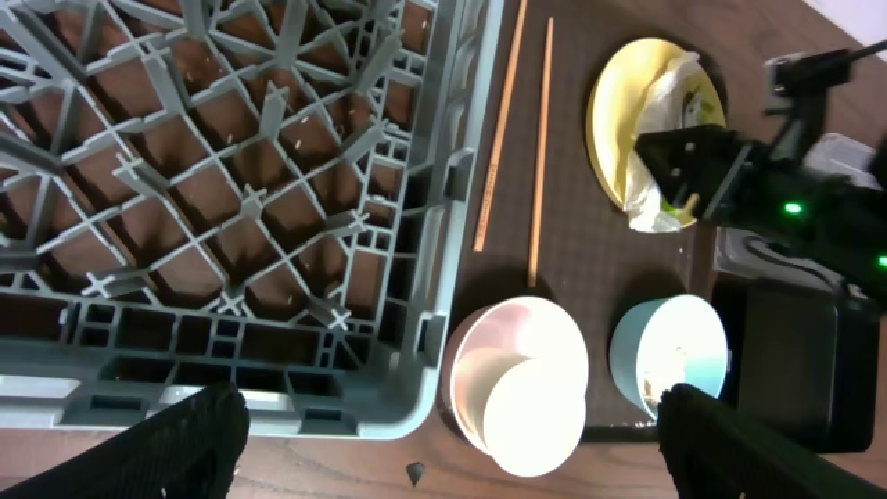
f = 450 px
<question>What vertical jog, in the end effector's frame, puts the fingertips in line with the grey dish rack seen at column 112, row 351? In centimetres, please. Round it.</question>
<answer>down by 9</answer>
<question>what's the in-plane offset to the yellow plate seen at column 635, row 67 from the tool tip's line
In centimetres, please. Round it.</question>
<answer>right by 18 and up by 4</answer>
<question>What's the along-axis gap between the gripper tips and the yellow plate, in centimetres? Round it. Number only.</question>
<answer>39</answer>
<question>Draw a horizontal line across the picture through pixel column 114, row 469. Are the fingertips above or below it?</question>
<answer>above</answer>
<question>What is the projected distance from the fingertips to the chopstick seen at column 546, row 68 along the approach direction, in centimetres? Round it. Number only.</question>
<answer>35</answer>
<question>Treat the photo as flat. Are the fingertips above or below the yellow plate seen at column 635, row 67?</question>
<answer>below</answer>
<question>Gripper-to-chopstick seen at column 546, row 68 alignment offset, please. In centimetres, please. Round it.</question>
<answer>right by 9 and up by 4</answer>
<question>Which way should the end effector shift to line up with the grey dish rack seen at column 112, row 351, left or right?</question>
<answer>left</answer>
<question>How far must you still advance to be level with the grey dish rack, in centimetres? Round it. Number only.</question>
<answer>13</answer>
